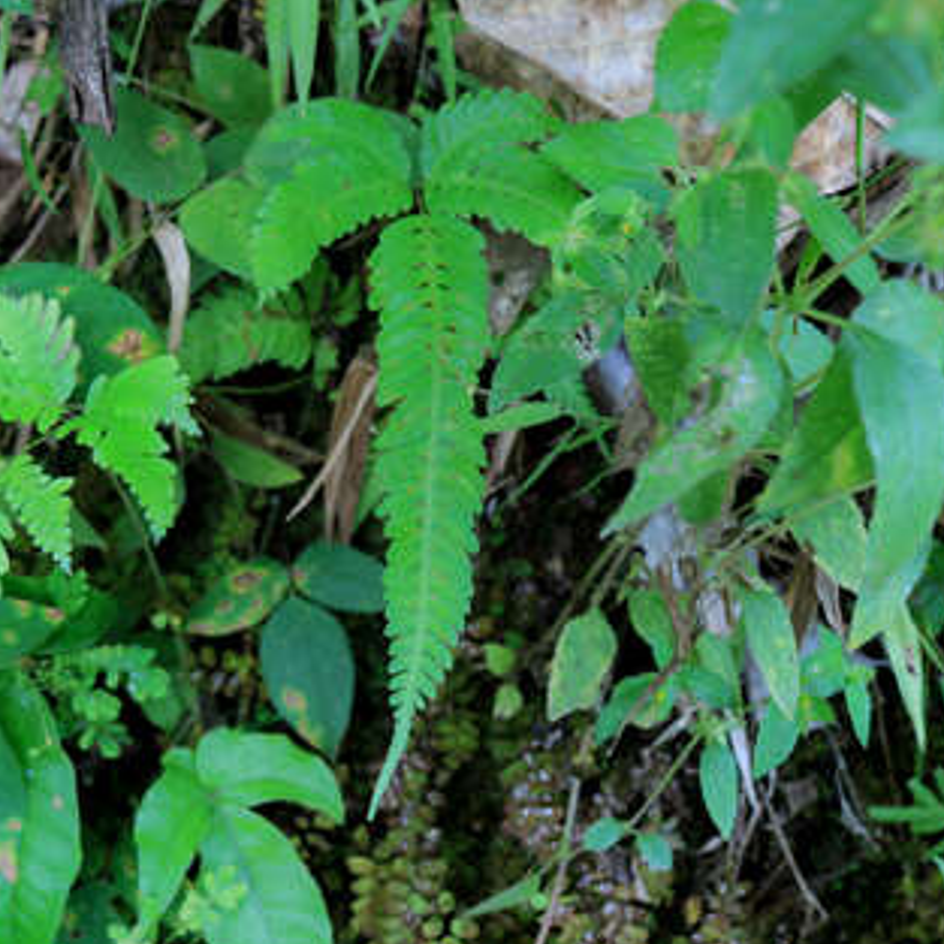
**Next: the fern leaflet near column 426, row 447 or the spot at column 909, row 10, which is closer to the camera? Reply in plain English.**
The spot at column 909, row 10 is closer to the camera.

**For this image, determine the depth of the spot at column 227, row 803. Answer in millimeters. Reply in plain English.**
Maybe 507 mm.

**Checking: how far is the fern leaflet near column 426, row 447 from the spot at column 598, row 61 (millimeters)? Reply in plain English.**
Somewhere around 159 mm.

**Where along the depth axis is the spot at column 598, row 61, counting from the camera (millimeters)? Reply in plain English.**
475 mm or so.

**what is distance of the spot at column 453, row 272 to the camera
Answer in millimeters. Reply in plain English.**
Roughly 426 mm from the viewpoint.

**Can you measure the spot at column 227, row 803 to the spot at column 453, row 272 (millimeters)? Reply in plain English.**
My estimate is 199 mm.

